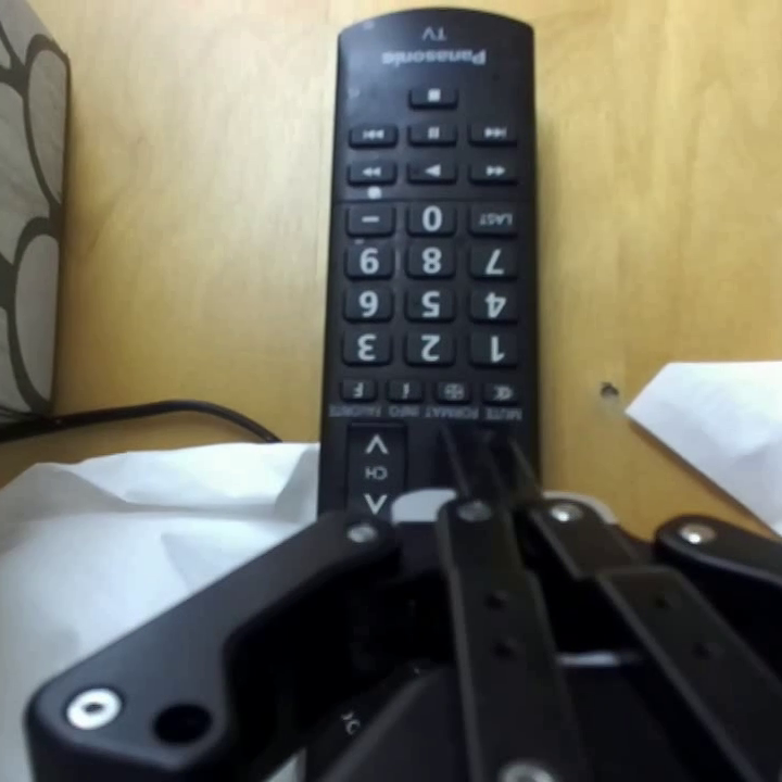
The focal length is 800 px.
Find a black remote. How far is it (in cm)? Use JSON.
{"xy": [430, 365], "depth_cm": 18.5}
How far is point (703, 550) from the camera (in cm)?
11.5
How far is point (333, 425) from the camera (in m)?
0.186
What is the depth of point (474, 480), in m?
0.140
